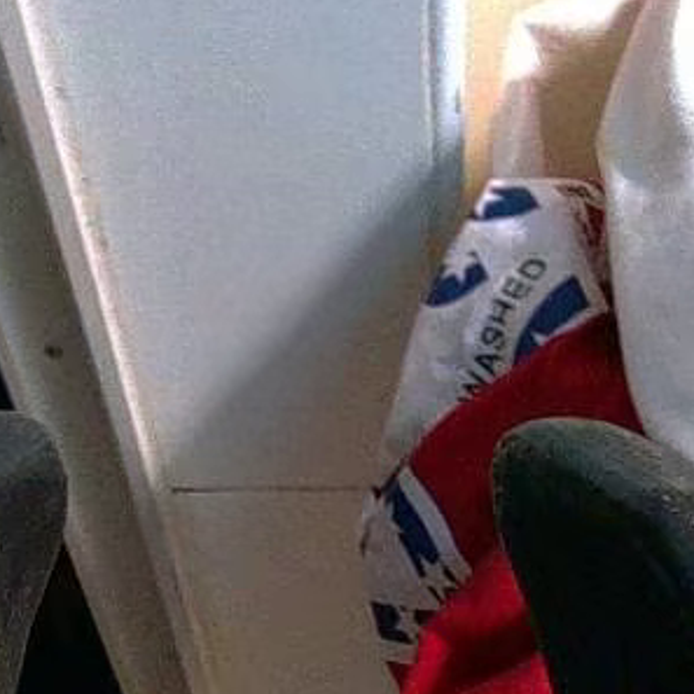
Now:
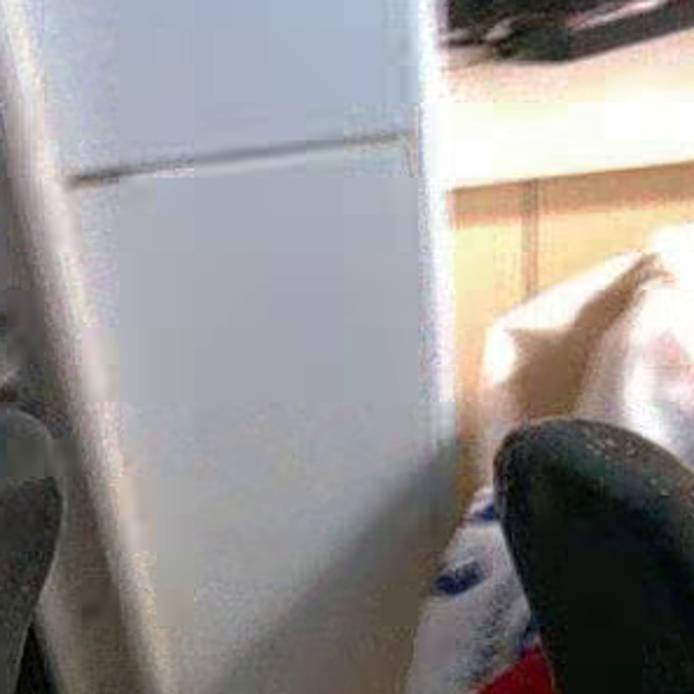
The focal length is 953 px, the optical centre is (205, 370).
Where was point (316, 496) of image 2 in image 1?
[301, 214]
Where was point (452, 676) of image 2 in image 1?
[440, 390]
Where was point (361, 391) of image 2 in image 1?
[352, 81]
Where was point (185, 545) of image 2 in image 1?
[155, 274]
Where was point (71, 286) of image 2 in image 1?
out of view
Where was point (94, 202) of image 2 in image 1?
out of view
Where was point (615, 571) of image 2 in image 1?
on the gripper
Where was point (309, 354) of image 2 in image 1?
[292, 33]
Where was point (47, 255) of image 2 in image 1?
out of view
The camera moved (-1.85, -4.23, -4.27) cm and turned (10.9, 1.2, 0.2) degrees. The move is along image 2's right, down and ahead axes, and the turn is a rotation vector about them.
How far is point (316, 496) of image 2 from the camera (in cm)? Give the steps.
Same point in image 1: (301, 214)
Lens distortion: small
Without the rotation = (301, 214) rotated by (-10.9, -1.2, -0.2) degrees = (280, 397)
Shift in y = 397 - 496 = -99 px
Pixels from centre = 397 - 370 = 27 px
Depth = (focal length × move down - pixels from centre × move ahead) / shift = (953 × (-4.23) - 27 × (-4.27)) / (-99) = (-4031.19 - (-115.29)) / (-99) = -3915.9 / (-99) = 39.6 cm
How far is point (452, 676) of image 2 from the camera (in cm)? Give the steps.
Same point in image 1: (440, 390)
Lens distortion: small
Without the rotation = (440, 390) rotated by (-10.9, -1.2, -0.2) degrees = (424, 573)
Shift in y = 573 - 676 = -103 px
Pixels from centre = 573 - 370 = 203 px
Depth = (focal length × move down - pixels from centre × move ahead) / shift = (953 × (-4.23) - 203 × (-4.27)) / (-103) = (-4031.19 - (-866.81)) / (-103) = -3164.38 / (-103) = 30.7 cm
